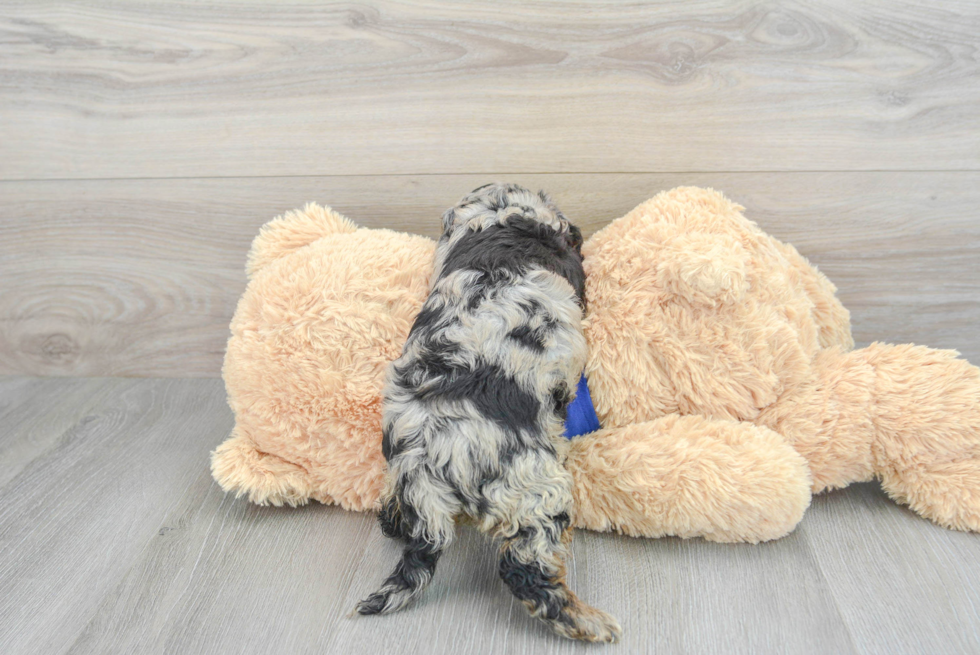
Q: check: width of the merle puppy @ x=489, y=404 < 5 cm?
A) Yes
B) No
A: B) No
